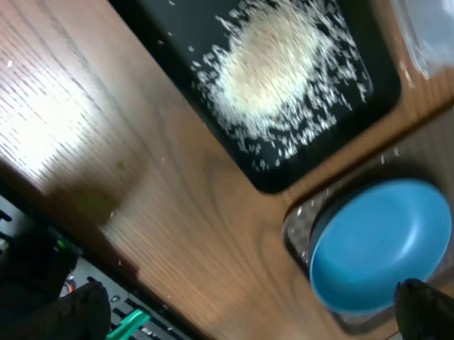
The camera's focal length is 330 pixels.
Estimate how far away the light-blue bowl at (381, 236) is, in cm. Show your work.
Physical size ≈ 20.1 cm
Opposite edges: (310, 276), (451, 216)
Apparent size = √((451 − 310)² + (276 − 216)²) = 153 px
Distance = focal length × physical size / apparent size = 330 × 20.1 / 153 = 43.4 cm
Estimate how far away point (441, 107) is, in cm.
40.9
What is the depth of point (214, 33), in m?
0.308
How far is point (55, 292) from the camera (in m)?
0.310
